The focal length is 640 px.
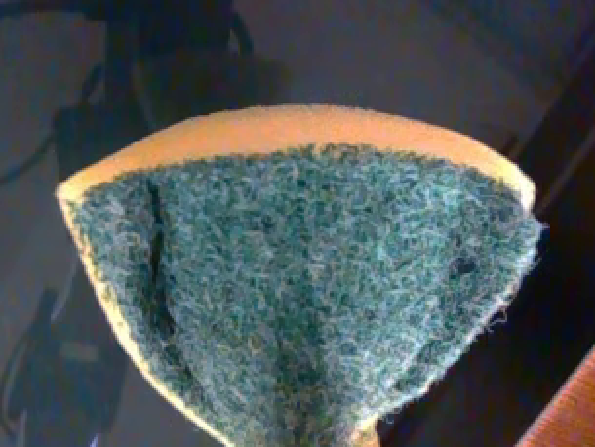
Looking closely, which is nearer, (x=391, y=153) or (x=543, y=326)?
(x=391, y=153)

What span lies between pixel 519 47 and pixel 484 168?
9.4 centimetres

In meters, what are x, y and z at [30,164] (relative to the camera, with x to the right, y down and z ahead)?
(-0.062, -0.014, 0.149)

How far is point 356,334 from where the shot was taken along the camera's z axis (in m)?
0.080

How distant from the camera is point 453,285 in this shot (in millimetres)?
85

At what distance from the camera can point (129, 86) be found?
0.148 m

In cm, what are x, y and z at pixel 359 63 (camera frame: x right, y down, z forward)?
(1.5, -3.9, 15.7)

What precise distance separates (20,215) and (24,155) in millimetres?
15

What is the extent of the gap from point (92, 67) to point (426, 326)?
0.101 meters

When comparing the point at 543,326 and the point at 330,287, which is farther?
the point at 543,326

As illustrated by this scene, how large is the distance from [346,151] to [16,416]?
0.447ft

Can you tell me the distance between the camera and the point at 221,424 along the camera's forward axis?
8.2cm

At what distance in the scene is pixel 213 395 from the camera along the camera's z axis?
8.2cm

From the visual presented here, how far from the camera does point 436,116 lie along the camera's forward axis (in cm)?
16.5

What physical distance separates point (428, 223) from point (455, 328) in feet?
0.050

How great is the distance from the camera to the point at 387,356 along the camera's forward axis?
8.2 centimetres

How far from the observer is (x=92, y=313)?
16.4cm

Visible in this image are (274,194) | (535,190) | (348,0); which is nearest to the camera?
(274,194)

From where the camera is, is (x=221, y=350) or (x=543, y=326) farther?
(x=543, y=326)

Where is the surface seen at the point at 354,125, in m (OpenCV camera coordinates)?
(0.007, -0.013, 0.084)

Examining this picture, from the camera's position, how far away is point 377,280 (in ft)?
0.266

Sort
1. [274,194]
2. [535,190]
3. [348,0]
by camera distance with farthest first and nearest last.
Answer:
[535,190] > [348,0] > [274,194]
